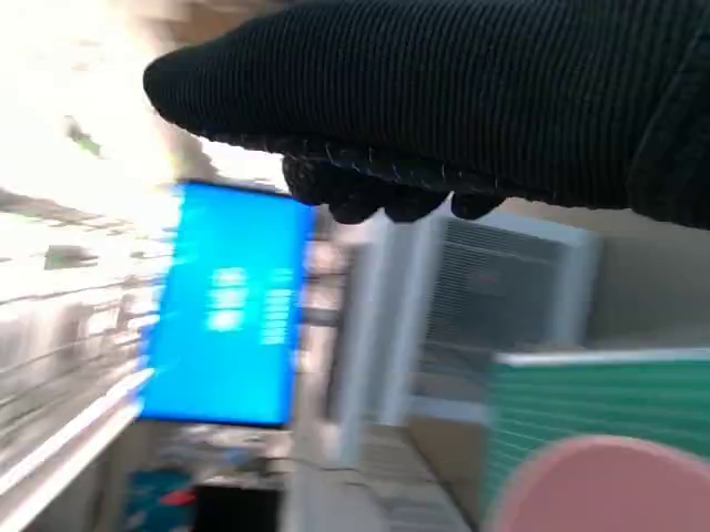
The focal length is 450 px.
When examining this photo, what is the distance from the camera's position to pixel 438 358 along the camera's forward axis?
44.6 cm

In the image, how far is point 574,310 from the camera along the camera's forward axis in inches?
16.61

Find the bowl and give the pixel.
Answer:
(621,488)

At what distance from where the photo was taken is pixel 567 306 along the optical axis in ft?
1.39

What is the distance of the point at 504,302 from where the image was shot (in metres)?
0.45

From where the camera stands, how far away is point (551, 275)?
43.1 centimetres

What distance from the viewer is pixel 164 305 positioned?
2.522 ft
